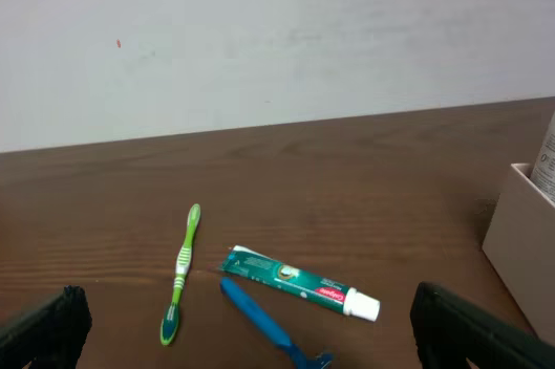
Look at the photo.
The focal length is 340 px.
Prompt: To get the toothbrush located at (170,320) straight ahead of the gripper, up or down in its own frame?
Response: The gripper should go down.

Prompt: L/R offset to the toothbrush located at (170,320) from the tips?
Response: Around 57 millimeters left.

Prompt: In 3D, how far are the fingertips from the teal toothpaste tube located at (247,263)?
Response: Around 225 millimeters, I'd say.

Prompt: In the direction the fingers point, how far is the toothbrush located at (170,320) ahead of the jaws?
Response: That'd be 126 millimeters.

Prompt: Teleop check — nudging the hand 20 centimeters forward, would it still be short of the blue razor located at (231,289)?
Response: No.

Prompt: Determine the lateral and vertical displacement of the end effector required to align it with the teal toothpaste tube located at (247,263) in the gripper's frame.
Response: It's 5 millimeters right and 136 millimeters down.

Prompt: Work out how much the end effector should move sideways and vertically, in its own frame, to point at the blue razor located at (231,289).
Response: Shift 8 millimeters left and 140 millimeters down.

